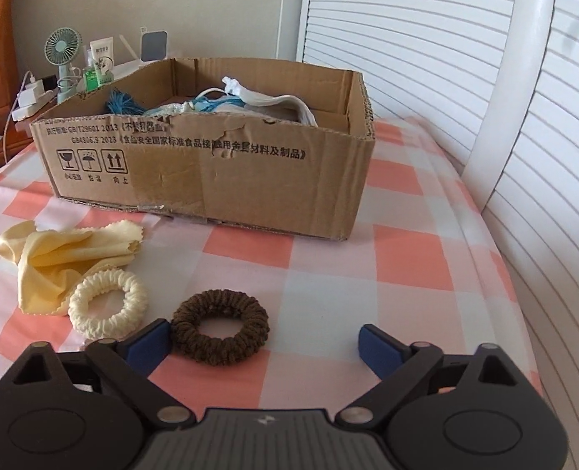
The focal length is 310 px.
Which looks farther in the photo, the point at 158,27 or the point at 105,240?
the point at 158,27

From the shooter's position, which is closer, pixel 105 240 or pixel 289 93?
pixel 105 240

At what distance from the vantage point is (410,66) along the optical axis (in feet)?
1.439

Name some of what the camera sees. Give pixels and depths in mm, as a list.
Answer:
- cardboard box (210,167): 180 mm
- brown scrunchie (252,322): 146 mm
- crumpled yellow cloth (64,255): 151 mm
- cream scrunchie (85,313): 132 mm

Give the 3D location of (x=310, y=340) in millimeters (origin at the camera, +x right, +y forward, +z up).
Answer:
(11, 153, -54)

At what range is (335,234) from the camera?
19.9 cm

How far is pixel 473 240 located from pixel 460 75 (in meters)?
0.266

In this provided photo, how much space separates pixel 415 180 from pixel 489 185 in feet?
0.334

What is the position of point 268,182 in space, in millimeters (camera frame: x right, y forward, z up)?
(-12, 182, 31)

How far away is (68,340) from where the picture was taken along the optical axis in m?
0.131

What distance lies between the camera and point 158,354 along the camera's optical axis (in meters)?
0.113

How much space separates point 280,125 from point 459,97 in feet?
1.127

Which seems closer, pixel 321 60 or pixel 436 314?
pixel 436 314

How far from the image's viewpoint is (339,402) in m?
0.128

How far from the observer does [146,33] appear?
563 mm

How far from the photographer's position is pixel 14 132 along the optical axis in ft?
1.569

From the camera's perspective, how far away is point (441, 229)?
235 mm

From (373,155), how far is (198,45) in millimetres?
787
